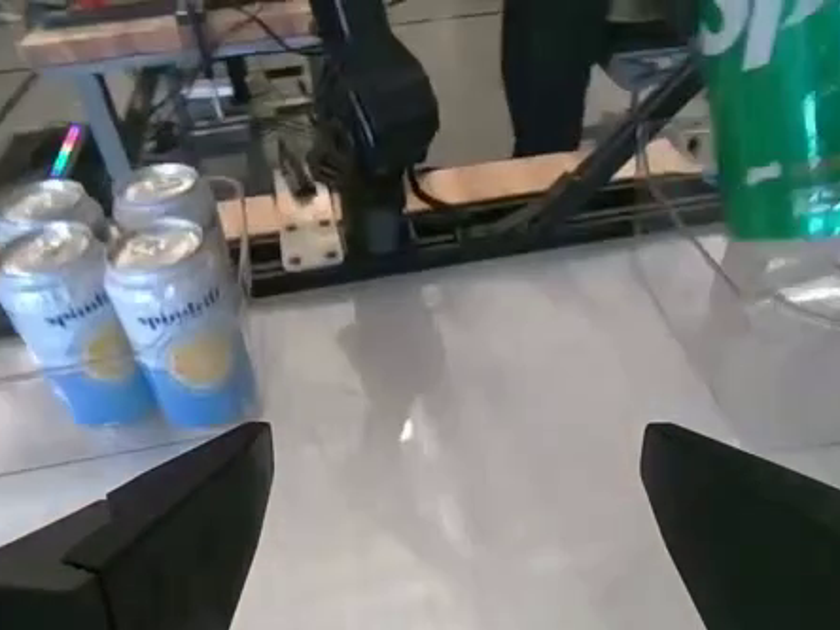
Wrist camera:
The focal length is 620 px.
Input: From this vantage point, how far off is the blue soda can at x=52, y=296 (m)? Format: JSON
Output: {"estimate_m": 0.336}
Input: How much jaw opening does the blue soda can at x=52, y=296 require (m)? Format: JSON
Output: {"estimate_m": 0.055}
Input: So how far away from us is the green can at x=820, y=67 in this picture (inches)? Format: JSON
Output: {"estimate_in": 7.0}
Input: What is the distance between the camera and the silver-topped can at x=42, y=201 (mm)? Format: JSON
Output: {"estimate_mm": 391}
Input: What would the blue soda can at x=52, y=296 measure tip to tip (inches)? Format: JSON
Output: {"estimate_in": 4.9}
